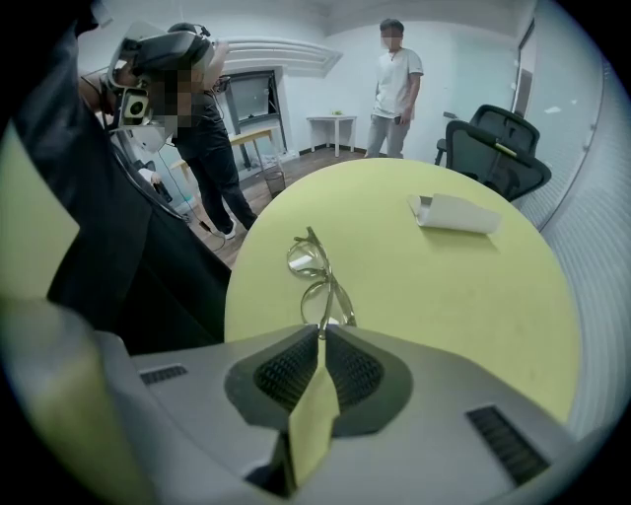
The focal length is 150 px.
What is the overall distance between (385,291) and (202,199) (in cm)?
139.2

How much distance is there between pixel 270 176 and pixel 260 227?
168.4cm

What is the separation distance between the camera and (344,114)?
7.350 feet

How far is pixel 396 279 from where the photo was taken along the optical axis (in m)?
0.166

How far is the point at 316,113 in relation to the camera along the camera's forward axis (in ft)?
7.808

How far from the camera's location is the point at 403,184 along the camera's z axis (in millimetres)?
317

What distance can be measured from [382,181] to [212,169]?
104.2cm

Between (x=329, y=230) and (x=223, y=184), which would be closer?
(x=329, y=230)

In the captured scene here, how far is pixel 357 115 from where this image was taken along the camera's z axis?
7.194 ft

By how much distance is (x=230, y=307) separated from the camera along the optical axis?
16.0cm

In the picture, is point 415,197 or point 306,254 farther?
point 415,197

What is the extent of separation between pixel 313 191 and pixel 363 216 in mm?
134

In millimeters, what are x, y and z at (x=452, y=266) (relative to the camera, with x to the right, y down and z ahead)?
(182, 23, 165)

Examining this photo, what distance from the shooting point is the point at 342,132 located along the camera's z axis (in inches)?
102.47

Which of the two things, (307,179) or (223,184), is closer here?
(307,179)

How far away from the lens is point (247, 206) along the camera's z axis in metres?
1.132

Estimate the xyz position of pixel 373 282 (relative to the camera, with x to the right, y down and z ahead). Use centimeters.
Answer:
(6.2, 3.8, 16.8)

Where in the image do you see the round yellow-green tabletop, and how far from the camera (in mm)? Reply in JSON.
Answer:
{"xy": [444, 286], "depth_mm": 151}
